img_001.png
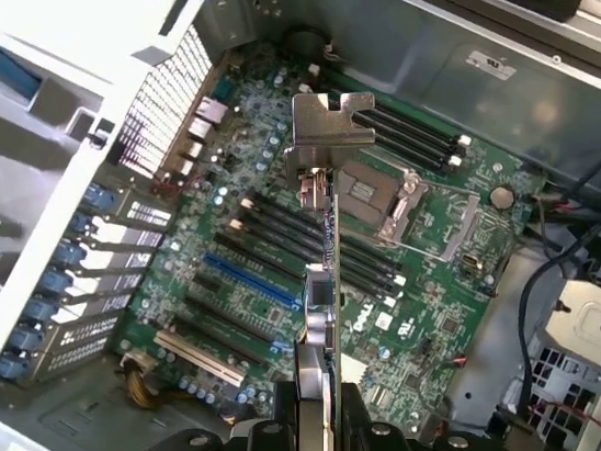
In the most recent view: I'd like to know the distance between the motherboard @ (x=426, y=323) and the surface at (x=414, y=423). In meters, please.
roughly 0.085 metres
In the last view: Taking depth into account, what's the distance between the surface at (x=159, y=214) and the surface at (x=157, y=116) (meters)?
roughly 0.082 metres
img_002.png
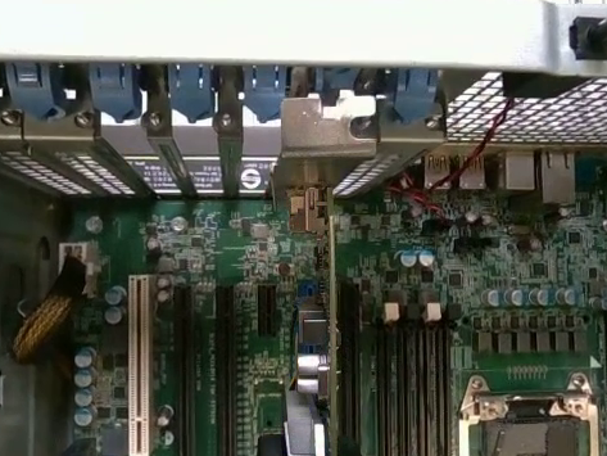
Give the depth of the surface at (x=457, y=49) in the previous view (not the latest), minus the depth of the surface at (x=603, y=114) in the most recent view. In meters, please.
0.089 metres
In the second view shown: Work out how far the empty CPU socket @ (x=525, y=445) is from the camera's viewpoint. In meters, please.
roughly 0.260 metres
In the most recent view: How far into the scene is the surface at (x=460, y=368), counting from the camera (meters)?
roughly 0.261 metres
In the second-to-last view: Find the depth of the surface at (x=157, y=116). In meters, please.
roughly 0.316 metres
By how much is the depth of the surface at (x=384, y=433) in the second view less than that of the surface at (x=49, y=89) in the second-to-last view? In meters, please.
0.142 metres
